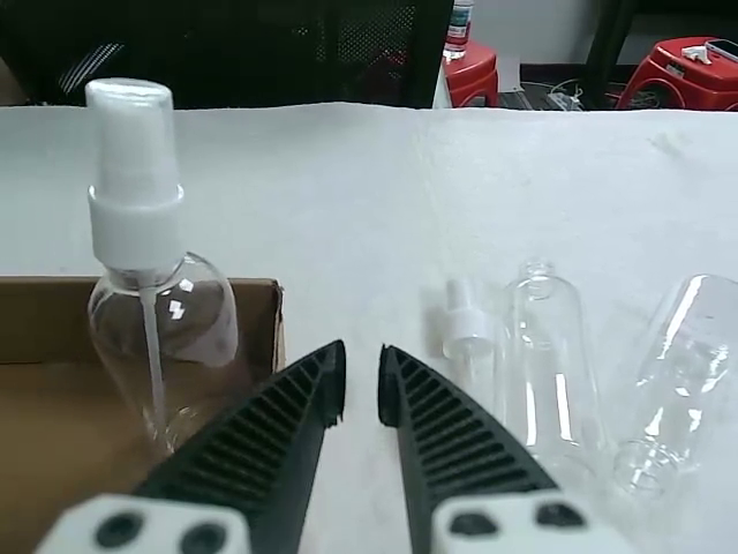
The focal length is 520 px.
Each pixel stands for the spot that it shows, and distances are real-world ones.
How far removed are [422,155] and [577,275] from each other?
0.143m

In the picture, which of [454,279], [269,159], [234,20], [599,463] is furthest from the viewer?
[234,20]

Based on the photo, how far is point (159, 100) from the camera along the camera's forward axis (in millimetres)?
120

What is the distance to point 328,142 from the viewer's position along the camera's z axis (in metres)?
0.383

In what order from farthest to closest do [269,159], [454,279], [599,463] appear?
[269,159], [454,279], [599,463]

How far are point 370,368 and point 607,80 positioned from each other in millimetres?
2164

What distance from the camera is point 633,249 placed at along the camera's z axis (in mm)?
316

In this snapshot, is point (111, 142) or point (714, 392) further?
point (714, 392)

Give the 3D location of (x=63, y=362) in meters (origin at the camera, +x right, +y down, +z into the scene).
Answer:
(-0.144, 0.039, 0.239)

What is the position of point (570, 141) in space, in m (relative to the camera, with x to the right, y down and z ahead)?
(0.147, -0.104, 0.400)

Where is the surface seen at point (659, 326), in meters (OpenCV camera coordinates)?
(0.147, 0.025, 0.274)

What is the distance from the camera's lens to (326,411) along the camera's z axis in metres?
0.126

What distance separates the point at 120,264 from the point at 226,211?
0.194 meters

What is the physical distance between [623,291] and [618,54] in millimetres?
2060

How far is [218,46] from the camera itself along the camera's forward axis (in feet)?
1.764

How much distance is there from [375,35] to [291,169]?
24.7cm

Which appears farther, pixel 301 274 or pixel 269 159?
pixel 269 159

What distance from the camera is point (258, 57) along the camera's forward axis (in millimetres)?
543

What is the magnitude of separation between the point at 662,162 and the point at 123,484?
1.298ft

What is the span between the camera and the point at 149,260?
13.4cm

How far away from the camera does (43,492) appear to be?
0.197m

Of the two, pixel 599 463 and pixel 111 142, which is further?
pixel 599 463

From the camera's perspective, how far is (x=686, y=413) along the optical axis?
9.36 inches
